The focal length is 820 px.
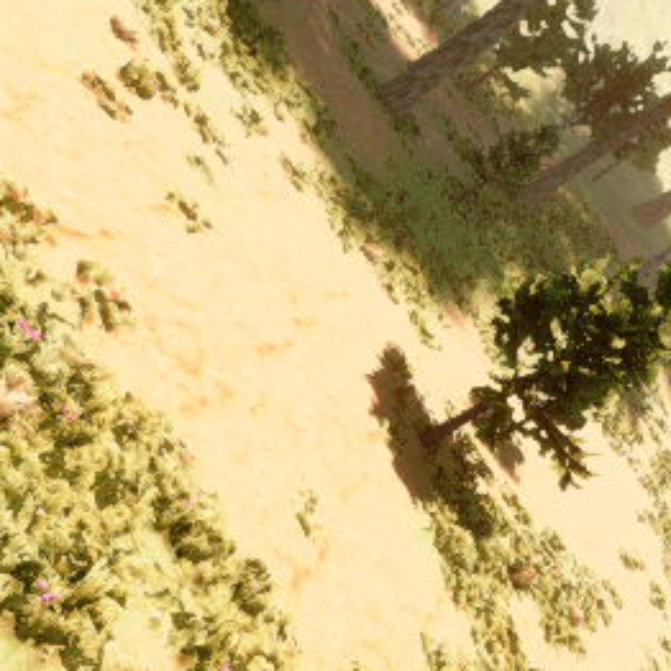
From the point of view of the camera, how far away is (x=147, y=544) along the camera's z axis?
7173mm

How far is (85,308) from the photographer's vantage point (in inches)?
321

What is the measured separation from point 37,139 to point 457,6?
1195 inches

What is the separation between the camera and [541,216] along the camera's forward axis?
30.3m

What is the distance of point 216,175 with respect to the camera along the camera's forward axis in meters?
13.1

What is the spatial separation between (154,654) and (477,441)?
37.4 ft

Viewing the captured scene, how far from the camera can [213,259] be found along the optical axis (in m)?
10.9

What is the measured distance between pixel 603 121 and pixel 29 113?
88.3 feet

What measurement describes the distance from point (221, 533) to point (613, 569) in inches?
568

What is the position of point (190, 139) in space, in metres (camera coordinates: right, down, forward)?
(-2.08, -3.01, 12.90)

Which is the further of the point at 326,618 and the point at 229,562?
the point at 326,618

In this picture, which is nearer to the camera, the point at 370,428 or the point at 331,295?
the point at 370,428

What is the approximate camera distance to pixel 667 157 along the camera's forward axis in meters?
51.0

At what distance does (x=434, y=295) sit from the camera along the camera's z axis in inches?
800

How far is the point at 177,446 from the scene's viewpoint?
821cm

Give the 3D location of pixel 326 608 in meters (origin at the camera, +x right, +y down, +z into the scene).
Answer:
(-0.01, 2.93, 9.27)

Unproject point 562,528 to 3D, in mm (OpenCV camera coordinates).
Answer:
(5223, 4364, 18264)

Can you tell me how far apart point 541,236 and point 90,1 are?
19.9 meters

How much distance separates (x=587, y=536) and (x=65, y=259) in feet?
49.7

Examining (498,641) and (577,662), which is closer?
(498,641)

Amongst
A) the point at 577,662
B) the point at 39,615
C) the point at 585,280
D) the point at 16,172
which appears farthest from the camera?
the point at 577,662

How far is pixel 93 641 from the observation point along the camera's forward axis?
6.25 meters

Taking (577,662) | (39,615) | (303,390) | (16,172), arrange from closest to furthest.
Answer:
1. (39,615)
2. (16,172)
3. (303,390)
4. (577,662)
